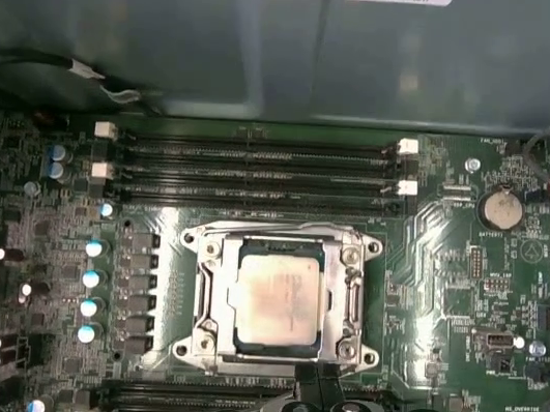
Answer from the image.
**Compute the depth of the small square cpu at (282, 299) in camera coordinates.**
About 0.198 m

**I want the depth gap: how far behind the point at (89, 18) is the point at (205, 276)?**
About 0.061 m

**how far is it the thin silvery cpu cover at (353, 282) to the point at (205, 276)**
About 0.073 m

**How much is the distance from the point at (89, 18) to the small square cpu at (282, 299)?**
About 0.139 m

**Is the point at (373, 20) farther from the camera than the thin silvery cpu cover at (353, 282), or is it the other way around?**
The thin silvery cpu cover at (353, 282)

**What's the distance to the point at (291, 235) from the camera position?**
About 0.207 m

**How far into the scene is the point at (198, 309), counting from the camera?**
About 0.202 m

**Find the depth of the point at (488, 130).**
About 0.213 m

